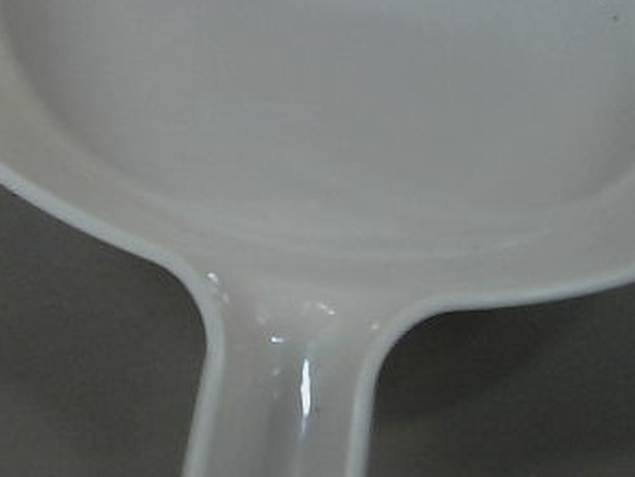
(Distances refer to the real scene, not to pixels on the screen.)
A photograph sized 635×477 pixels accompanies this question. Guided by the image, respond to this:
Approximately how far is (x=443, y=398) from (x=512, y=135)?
68mm

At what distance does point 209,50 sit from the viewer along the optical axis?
0.22 metres

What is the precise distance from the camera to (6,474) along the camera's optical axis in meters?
0.21

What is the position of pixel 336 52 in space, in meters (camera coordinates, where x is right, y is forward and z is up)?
(0.005, 0.218, 0.048)

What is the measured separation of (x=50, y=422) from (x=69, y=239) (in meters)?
0.04

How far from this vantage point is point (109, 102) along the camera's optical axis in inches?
8.40

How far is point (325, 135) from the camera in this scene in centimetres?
21.6

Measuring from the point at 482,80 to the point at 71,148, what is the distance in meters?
0.10

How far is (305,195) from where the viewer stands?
0.704 feet

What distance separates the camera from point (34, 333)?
0.21 metres

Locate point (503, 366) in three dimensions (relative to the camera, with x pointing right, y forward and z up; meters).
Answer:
(0.046, 0.216, -0.031)

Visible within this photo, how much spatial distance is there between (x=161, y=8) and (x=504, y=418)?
0.439 ft

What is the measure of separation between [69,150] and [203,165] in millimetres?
33

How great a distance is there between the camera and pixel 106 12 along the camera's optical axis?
0.707ft

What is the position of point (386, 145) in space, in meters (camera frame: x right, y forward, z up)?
(0.017, 0.217, 0.024)

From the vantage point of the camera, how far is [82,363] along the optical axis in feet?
0.69

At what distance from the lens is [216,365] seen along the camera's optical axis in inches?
7.08
